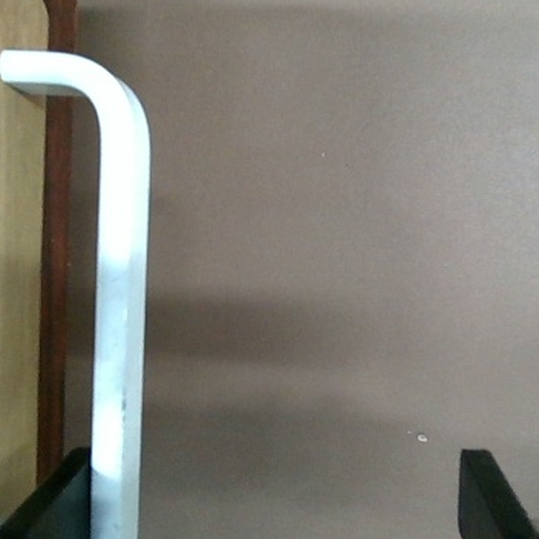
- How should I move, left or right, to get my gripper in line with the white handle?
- Left.
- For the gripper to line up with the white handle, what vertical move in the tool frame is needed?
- Up: 10.6 centimetres.
